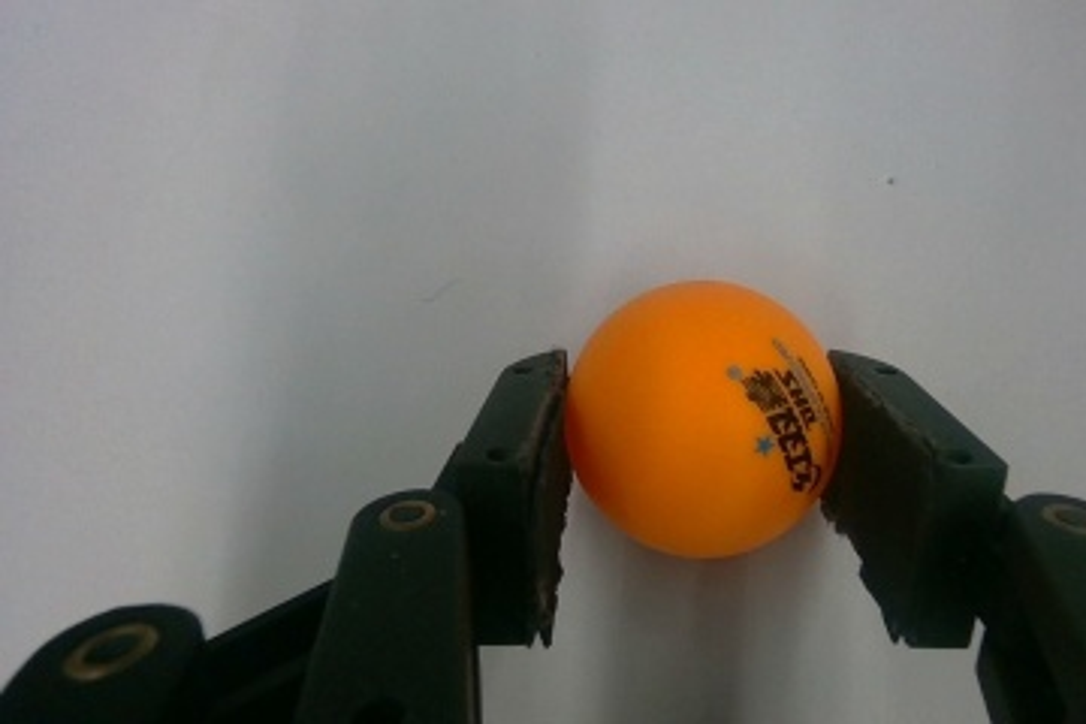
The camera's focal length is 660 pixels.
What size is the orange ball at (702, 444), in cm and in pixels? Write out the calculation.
Real size ≈ 3.3 cm
Endpoints: (702, 282), (702, 556)
Size in pixels = 556 − 282 = 274 px
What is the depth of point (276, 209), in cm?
13.3
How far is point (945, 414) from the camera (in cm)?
7.7
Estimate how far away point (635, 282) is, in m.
0.12
